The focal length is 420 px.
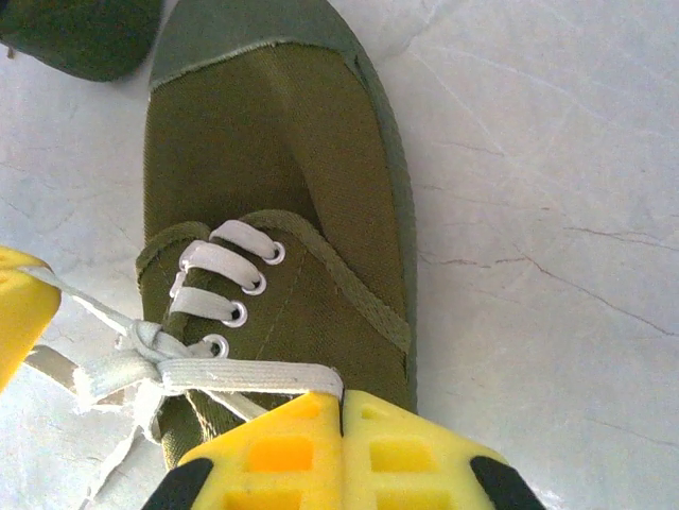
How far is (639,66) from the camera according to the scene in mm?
127

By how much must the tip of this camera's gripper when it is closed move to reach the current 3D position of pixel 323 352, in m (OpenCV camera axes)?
(-0.005, -0.007, 0.030)

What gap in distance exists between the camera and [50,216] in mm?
247

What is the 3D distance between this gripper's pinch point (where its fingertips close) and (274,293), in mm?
46

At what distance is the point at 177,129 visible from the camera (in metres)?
0.153

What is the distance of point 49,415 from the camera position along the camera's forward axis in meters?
0.249

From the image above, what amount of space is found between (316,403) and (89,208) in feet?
0.682

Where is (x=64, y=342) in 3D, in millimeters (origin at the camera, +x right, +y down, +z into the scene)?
(-159, 51, 242)

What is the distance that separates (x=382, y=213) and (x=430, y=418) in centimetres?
8.2

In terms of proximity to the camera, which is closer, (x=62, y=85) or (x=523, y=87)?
(x=523, y=87)

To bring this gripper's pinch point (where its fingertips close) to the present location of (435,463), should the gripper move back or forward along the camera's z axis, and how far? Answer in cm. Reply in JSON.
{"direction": "back", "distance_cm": 2.7}

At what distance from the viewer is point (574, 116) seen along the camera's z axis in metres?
0.134

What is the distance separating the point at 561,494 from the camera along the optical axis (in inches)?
5.39

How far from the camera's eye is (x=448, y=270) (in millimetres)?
152

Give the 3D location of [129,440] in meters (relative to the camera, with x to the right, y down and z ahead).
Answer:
(-0.109, 0.098, 0.221)

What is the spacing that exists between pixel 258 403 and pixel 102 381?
0.037 metres

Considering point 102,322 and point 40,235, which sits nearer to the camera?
point 102,322

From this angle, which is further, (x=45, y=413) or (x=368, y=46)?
(x=45, y=413)

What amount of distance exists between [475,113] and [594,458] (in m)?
0.121

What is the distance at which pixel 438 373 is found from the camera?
0.503 ft

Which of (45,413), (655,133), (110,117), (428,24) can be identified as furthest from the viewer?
(45,413)

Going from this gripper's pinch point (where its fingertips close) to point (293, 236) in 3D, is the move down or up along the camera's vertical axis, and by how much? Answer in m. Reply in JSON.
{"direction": "up", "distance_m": 0.041}

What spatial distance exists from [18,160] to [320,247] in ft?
0.799

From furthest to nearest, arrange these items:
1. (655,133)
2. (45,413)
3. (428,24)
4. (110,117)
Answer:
(45,413) > (110,117) > (428,24) > (655,133)

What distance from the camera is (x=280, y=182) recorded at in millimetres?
134

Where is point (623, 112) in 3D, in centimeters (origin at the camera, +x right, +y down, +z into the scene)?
(9.0, -4.5, 12.9)

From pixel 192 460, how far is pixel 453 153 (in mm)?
128
